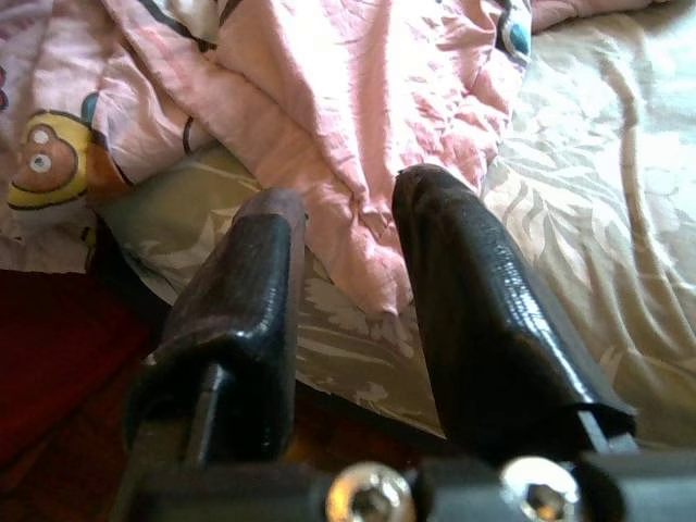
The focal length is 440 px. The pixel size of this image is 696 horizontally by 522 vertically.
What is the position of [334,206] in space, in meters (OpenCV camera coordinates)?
(-0.007, -0.036, 0.308)

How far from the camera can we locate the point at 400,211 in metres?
0.098

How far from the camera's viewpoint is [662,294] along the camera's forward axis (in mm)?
296

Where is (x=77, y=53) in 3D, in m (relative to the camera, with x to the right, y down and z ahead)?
(-0.215, -0.164, 0.348)

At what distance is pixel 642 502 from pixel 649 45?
558 mm

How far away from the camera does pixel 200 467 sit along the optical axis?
0.060m

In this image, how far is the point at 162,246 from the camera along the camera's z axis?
39.1cm

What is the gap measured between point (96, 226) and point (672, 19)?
662 millimetres

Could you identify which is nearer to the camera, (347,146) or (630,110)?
(347,146)

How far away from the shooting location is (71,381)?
69.4 cm

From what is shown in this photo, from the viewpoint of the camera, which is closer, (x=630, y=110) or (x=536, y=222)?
(x=536, y=222)

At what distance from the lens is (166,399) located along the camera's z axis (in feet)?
0.243

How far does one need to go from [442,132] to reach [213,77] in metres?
0.190

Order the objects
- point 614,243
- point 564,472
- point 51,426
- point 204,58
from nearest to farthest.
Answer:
point 564,472 → point 614,243 → point 204,58 → point 51,426

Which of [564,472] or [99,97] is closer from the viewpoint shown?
[564,472]

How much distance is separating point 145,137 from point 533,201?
304 mm

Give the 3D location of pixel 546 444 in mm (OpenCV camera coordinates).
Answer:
(36, 33, 76)

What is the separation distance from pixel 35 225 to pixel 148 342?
1.511ft

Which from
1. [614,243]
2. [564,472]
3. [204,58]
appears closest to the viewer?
[564,472]

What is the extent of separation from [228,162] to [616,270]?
0.303 meters

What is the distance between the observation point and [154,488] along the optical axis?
0.184 ft

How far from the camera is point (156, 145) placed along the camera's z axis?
0.339m

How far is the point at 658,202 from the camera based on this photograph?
33.4 centimetres
